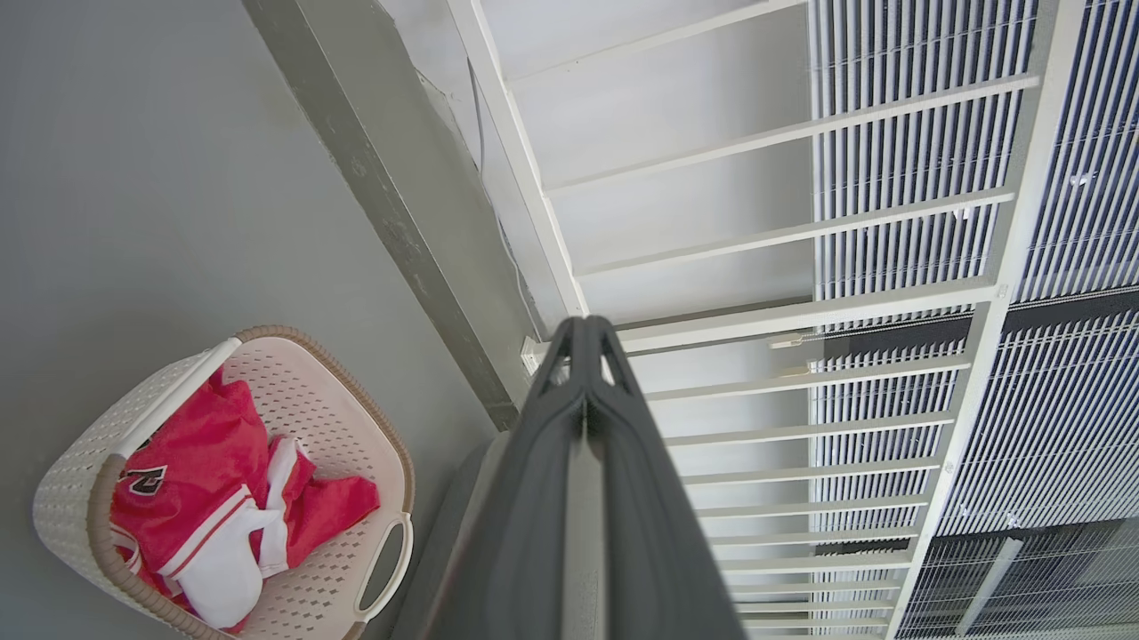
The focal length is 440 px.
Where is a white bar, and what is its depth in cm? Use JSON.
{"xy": [1021, 81], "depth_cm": 59.8}
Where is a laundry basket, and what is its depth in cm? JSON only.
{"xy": [314, 405], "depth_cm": 46.3}
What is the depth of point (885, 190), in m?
0.752
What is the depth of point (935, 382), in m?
1.010
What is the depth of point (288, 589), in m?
0.437
